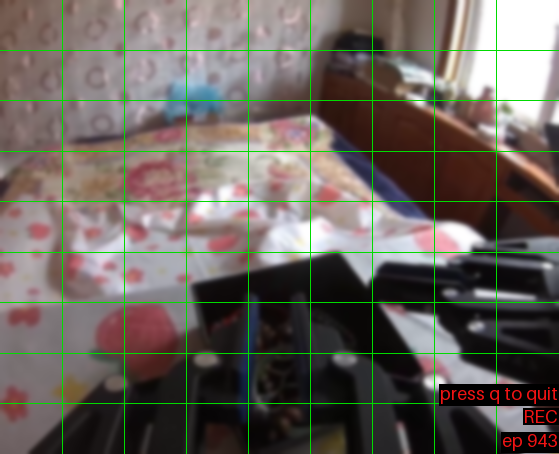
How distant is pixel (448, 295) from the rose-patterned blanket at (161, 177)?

Close to 0.98m.

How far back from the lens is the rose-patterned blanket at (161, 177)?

Looks like 0.95m.

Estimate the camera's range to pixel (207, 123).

1.68m, roughly.

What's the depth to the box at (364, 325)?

The camera is 0.22m from the box at (364, 325).

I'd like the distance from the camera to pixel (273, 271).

Around 0.23m.

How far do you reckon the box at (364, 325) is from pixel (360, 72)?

About 1.96m.

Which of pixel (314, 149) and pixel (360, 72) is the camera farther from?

Pixel (360, 72) is the more distant one.

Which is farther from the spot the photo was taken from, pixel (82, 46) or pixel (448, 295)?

Pixel (82, 46), I'd say.

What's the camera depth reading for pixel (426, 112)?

Looks like 1.33m.

